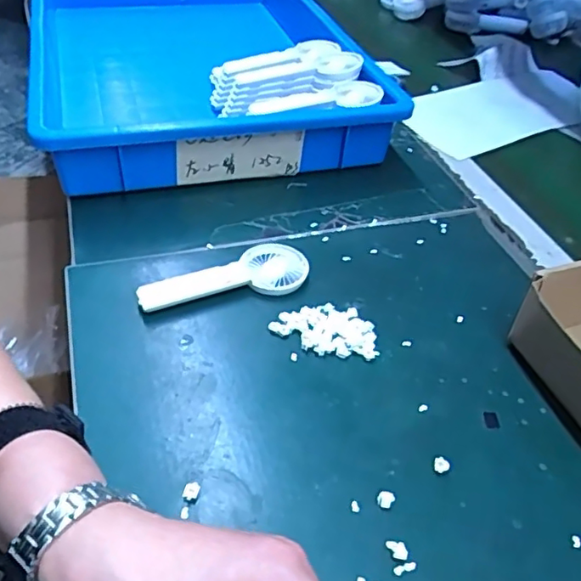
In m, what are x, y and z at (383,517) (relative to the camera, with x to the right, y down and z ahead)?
(0.056, 0.137, 0.349)

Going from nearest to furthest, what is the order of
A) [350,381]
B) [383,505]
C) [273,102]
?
1. [383,505]
2. [350,381]
3. [273,102]

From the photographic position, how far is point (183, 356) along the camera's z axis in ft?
1.409

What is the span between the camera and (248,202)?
1.958ft

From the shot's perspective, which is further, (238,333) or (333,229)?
(333,229)

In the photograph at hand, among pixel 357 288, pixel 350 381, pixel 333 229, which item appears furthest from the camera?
pixel 333 229

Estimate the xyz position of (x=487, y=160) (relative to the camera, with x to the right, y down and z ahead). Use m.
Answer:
(0.237, -0.157, 0.697)

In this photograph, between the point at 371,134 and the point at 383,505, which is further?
the point at 371,134

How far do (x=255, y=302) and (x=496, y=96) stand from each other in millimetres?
557

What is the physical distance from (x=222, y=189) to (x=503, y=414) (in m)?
0.350

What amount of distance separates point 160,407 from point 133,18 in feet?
2.663

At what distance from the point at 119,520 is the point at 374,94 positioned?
534 millimetres

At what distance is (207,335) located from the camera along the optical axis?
447 millimetres

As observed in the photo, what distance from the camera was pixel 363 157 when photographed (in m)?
0.629

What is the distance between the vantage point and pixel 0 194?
1.071 m

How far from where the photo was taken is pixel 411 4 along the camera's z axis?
1.074 m

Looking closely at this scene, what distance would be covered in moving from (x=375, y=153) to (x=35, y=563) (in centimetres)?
52.3

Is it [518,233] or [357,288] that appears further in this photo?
[518,233]

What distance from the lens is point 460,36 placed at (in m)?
1.061

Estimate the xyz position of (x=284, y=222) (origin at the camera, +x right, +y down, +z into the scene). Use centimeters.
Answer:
(-0.6, -6.6, 56.5)

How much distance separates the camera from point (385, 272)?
20.68 inches

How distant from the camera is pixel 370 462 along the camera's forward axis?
376 mm

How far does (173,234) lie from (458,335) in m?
0.271
